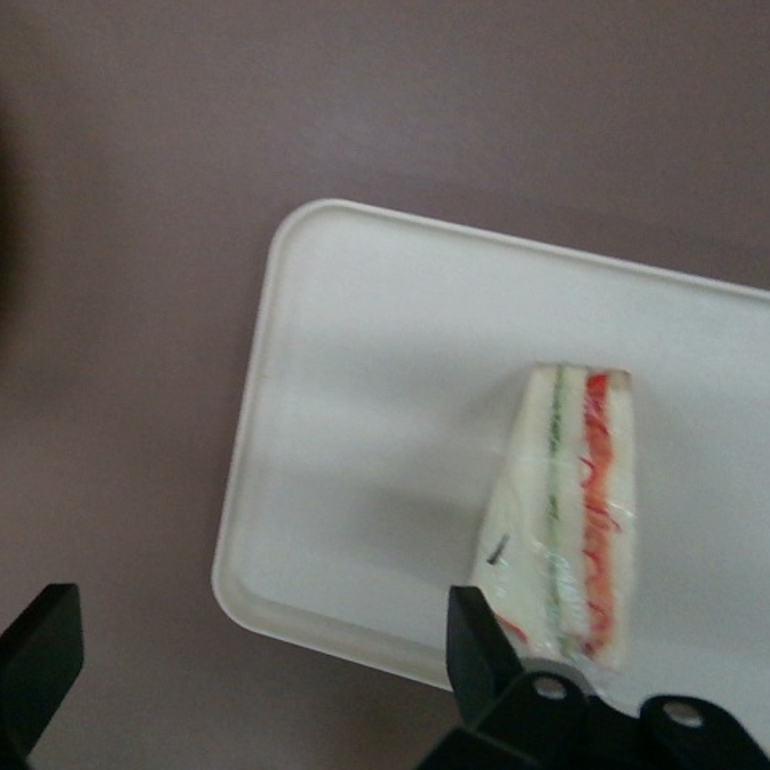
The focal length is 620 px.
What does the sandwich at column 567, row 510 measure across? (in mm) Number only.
69
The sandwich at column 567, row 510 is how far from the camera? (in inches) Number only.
11.0
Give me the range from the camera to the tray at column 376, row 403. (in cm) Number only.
34.8
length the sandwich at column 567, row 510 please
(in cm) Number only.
13.8
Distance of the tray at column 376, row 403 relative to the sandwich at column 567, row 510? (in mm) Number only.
115
